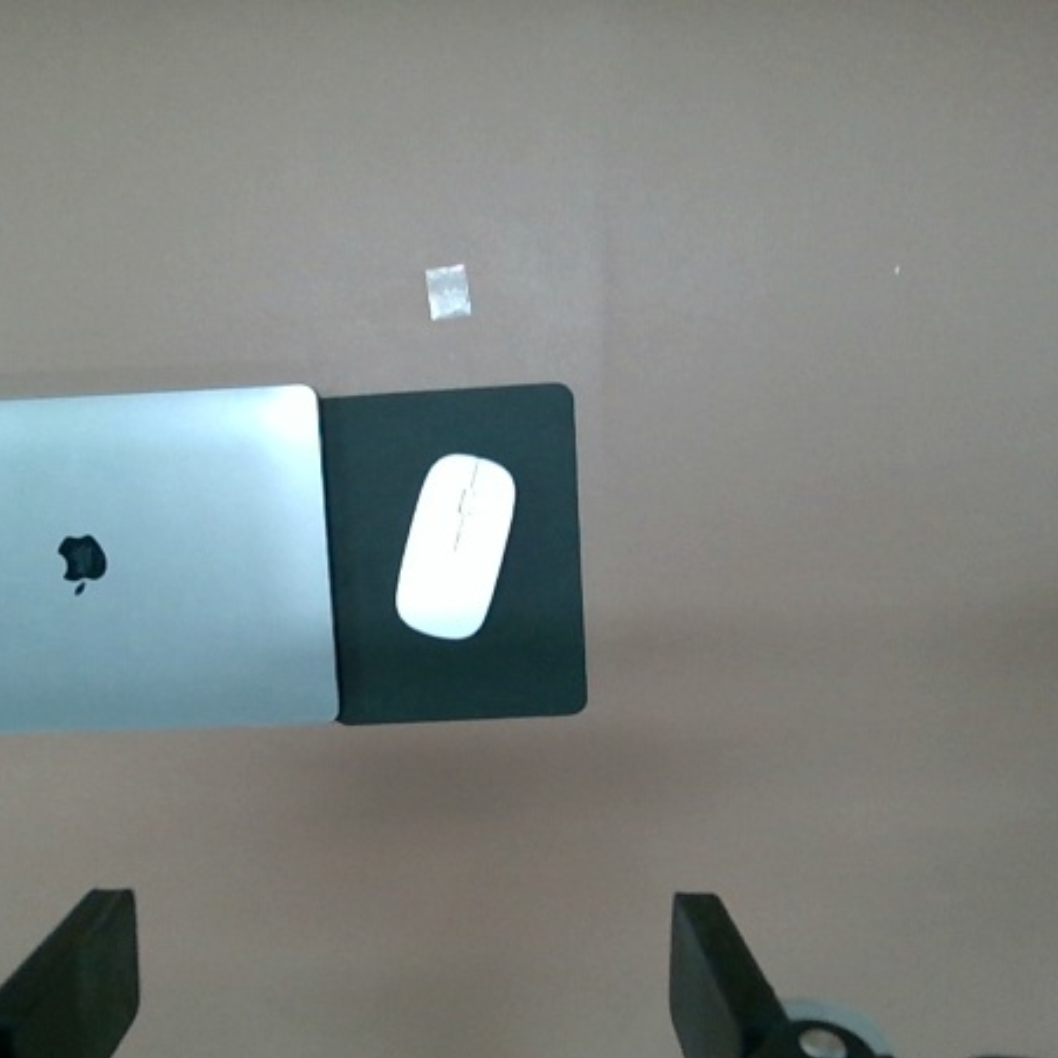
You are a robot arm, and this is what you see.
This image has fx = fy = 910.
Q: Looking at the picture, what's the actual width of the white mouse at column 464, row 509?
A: For the white mouse at column 464, row 509, the width is 2.3 inches.
